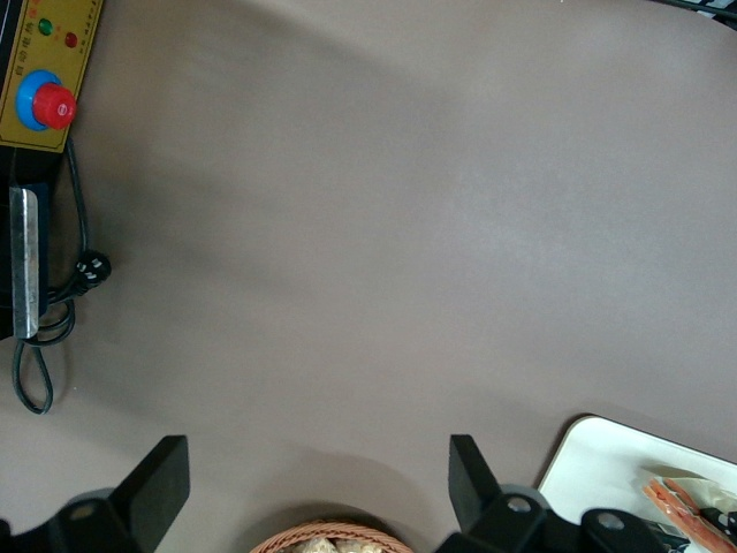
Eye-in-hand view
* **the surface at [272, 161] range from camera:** 49.2cm
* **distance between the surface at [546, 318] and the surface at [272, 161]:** 35.9cm
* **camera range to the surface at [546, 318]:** 51.7cm
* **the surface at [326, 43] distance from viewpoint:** 47.0cm
